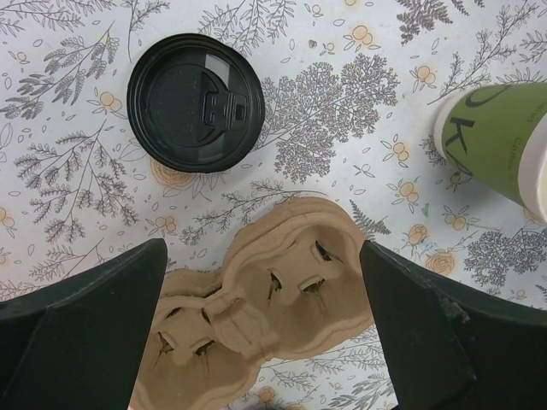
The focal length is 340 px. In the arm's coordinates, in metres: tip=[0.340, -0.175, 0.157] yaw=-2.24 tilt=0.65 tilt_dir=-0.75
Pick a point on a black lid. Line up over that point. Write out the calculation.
Black lid: pixel (197, 98)
Where the gripper would land: (256, 191)
Error right in the image: about -0.043 m
Error up in the image: about 0.074 m
Image right, in the arm's axes = (cos(yaw), sin(yaw)) = (cos(-2.24), sin(-2.24)) = (-0.620, -0.784)
Image up, in the arm's axes = (-sin(yaw), cos(yaw)) = (0.784, -0.620)
Move = error right * image right + error up * image up = -0.043 * (-0.620, -0.784) + 0.074 * (0.784, -0.620) = (0.085, -0.012) m
Goal = tip + move = (0.340, -0.175) + (0.085, -0.012) = (0.425, -0.187) m
Length of the move = sqrt(0.085^2 + (-0.012)^2) = 0.086 m
Lined up already (within 0.02 m)? 0.086 >= 0.02, so no
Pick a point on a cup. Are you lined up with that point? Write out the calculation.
Cup: pixel (491, 128)
Where the gripper would land: (256, 191)
Error right in the image: about 0.141 m
Error up in the image: about 0.053 m
Image right, in the arm's axes = (cos(yaw), sin(yaw)) = (cos(-2.24), sin(-2.24)) = (-0.620, -0.784)
Image up, in the arm's axes = (-sin(yaw), cos(yaw)) = (0.784, -0.620)
Move = error right * image right + error up * image up = 0.141 * (-0.620, -0.784) + 0.053 * (0.784, -0.620) = (-0.046, -0.143) m
Goal = tip + move = (0.340, -0.175) + (-0.046, -0.143) = (0.294, -0.318) m
Length of the move = sqrt((-0.046)^2 + (-0.143)^2) = 0.150 m
Lined up (within 0.02 m)? 0.150 >= 0.02, so no
